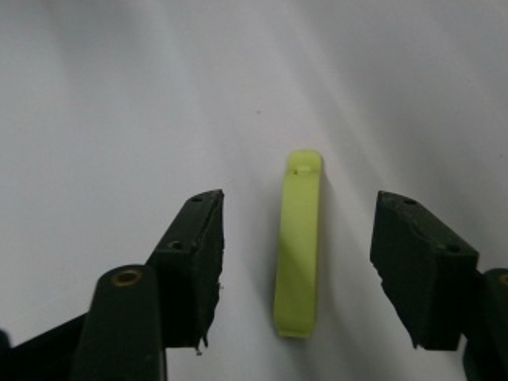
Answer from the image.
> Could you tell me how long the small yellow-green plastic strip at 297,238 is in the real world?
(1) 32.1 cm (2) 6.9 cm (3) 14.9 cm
(2) 6.9 cm
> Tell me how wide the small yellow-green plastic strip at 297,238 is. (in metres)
0.014 m
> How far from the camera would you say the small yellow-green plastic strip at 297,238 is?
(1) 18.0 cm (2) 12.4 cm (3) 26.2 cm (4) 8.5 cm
(2) 12.4 cm
